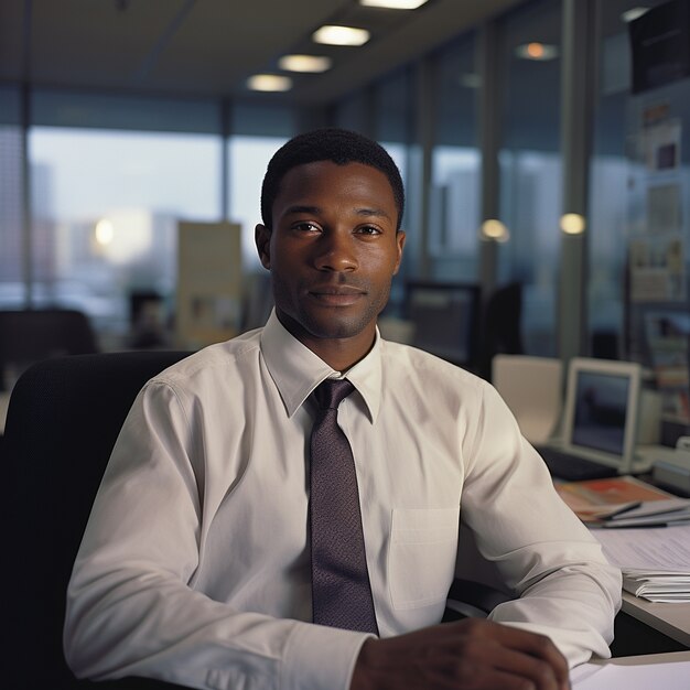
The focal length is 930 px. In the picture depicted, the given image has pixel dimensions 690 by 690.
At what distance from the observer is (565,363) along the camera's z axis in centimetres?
403

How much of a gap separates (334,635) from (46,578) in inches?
22.1

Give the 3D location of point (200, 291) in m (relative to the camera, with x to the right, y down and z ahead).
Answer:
(-0.76, -0.28, 4.89)

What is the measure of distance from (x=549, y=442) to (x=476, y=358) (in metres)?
1.02

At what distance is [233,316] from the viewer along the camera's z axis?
16.2 ft

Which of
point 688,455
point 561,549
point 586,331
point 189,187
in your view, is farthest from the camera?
point 189,187

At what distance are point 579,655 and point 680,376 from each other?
2.08 meters

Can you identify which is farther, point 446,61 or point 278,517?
point 446,61

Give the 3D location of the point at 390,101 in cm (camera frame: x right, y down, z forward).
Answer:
(31, -165, 634)

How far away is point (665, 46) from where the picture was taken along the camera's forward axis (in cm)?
305

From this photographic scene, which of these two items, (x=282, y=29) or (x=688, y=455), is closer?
(x=688, y=455)

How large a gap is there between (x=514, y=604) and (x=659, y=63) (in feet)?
7.83

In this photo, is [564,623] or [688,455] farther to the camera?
[688,455]

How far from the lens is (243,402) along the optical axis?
1366 millimetres

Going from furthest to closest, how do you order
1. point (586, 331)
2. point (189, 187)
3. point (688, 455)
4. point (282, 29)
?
point (189, 187), point (282, 29), point (586, 331), point (688, 455)

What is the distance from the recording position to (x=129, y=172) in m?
7.14

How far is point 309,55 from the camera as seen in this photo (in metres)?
5.58

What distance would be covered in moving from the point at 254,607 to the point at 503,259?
12.1ft

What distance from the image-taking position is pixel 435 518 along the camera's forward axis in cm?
138

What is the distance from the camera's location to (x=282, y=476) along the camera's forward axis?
1.33 metres

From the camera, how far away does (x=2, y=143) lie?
6922mm

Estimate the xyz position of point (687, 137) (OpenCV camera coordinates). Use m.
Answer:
(1.12, -0.68, 3.06)

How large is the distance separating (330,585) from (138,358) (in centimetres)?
51
